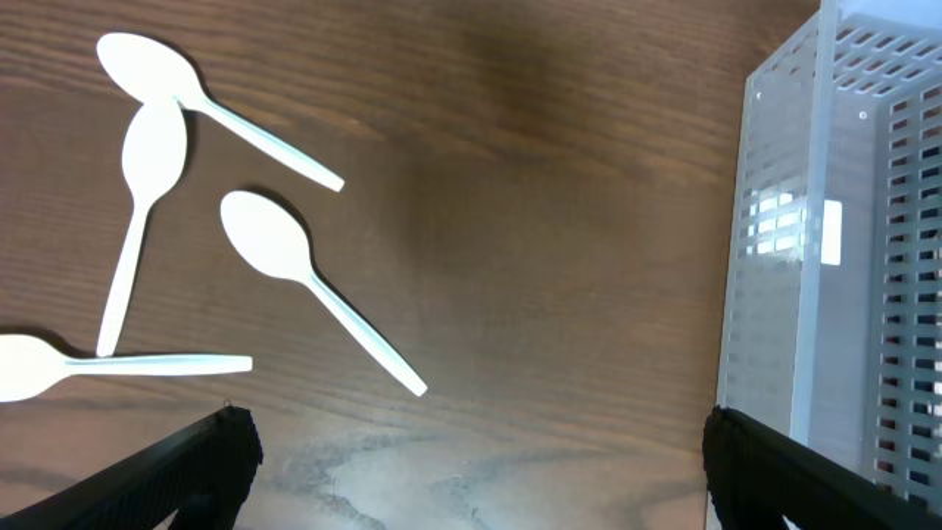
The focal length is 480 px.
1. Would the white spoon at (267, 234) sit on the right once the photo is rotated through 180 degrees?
yes
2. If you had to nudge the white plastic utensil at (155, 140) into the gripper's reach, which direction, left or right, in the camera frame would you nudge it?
right
